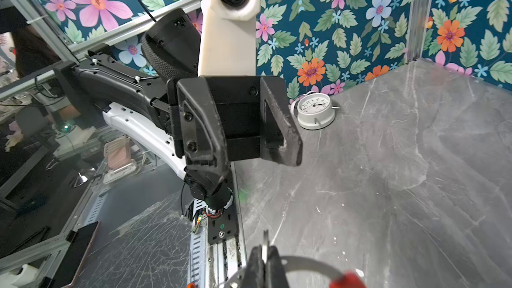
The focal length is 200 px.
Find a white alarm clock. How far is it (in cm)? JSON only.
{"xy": [315, 105], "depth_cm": 62.4}
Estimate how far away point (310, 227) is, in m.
0.418
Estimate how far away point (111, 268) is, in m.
0.490
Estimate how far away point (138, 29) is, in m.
0.541
